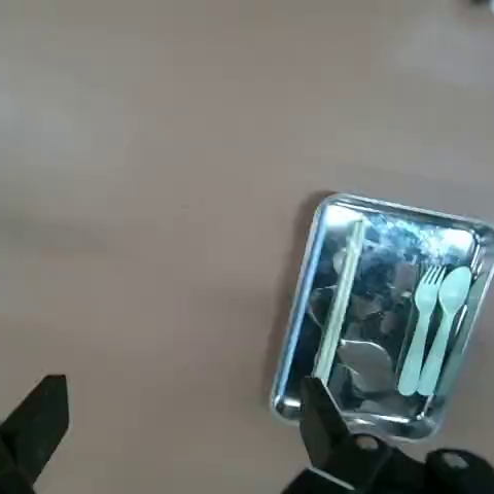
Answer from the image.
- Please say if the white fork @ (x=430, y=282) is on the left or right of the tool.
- Right, no doubt.
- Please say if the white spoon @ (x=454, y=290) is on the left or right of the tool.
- Right, no doubt.
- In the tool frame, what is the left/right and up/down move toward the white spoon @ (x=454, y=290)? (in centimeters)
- It's 28.1 cm right and 2.9 cm down in the gripper's frame.
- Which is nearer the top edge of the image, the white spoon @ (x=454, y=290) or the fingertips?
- The white spoon @ (x=454, y=290) is closer to the top edge than the fingertips.
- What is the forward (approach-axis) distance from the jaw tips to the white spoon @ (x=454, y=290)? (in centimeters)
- I'd say 29.4 cm.
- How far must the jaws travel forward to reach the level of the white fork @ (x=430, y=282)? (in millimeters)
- I'd say 298 mm.
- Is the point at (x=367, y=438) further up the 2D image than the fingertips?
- No.
